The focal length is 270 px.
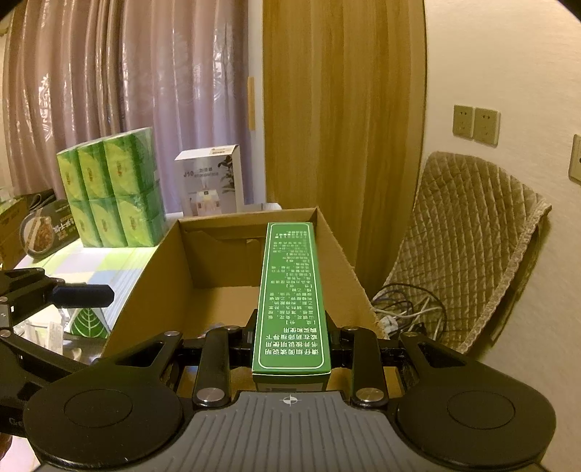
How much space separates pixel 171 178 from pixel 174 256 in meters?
1.245

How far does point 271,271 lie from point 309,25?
722 mm

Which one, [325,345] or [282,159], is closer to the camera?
[325,345]

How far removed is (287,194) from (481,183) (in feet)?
1.693

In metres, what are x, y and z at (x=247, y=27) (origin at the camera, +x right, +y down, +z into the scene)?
(-0.231, -1.211, 1.080)

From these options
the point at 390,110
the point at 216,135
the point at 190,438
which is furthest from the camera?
the point at 216,135

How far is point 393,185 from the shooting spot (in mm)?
808

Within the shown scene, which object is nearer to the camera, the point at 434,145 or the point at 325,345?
the point at 325,345

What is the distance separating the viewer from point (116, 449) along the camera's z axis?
3.3 cm

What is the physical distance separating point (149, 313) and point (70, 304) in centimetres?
10.9

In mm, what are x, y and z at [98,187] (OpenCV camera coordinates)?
(-424, -142, 480)

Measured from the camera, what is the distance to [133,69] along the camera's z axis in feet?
3.467

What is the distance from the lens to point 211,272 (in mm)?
421

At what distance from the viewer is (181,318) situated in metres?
0.352

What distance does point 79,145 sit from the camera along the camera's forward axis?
44.3 cm

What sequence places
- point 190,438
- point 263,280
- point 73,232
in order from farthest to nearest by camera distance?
1. point 73,232
2. point 263,280
3. point 190,438

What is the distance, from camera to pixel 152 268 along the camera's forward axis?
0.907ft

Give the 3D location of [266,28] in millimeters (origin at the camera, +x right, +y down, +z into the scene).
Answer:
(-60, -569, 516)

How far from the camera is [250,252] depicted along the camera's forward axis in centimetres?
40.6

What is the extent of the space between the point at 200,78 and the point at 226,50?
20.8 centimetres

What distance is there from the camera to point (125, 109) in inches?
44.84

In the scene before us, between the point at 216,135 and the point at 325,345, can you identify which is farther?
the point at 216,135

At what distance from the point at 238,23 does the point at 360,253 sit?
4.394 ft
